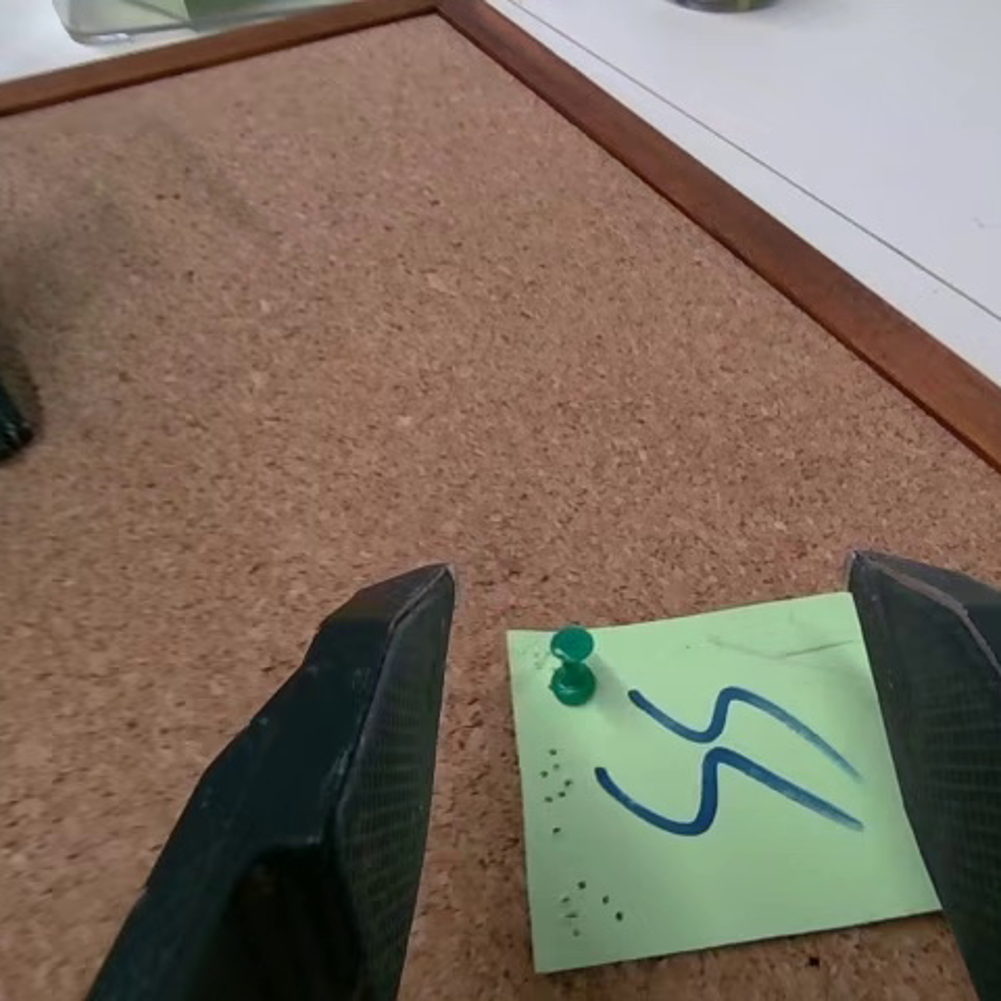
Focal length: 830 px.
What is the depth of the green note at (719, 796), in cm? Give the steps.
Physical span ≈ 5.1 cm
Endpoints: (698, 615), (737, 942)
Span in the image = √((737 − 698)² + (942 − 615)²) = 329 px
Distance = focal length × physical span ÷ span in the image = 830 × 5.1 ÷ 329 = 12.9 cm
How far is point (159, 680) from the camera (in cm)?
13.4
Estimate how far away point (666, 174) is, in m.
0.227
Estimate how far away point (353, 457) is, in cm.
16.4
